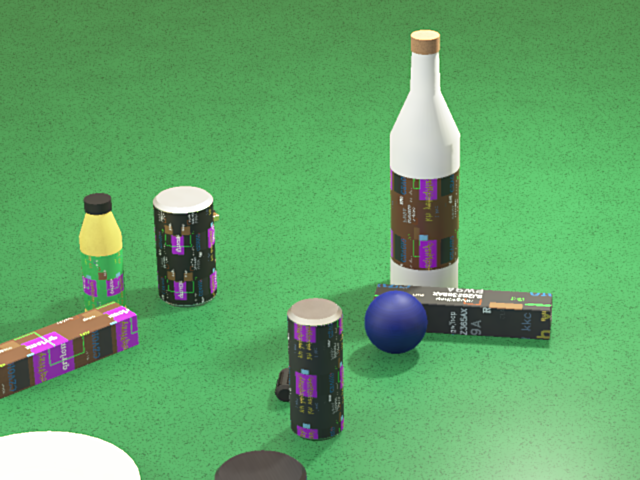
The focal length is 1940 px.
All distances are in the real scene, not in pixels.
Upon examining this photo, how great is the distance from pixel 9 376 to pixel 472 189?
715 mm

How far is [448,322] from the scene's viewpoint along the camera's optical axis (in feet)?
6.857

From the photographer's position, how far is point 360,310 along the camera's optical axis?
2.151 metres

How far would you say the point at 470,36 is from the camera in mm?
2967

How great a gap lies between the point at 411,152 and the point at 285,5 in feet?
3.536

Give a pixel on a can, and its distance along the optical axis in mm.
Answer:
(185, 246), 2129 mm

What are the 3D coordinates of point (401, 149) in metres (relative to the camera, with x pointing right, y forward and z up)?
(0.088, 2.098, 0.098)

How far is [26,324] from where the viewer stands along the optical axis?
213.6 cm

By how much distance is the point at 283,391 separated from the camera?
6.434ft

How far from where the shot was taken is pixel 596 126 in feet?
8.619

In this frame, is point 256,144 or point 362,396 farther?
point 256,144

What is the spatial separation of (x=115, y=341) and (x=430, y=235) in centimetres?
36.3

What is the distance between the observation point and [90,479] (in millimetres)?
1836

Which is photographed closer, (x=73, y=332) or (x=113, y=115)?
(x=73, y=332)

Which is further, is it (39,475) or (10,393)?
(10,393)

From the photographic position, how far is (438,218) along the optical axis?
2124 millimetres

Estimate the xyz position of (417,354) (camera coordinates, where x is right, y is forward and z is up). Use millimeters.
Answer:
(103, 2057, -121)

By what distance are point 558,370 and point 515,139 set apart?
0.632 metres
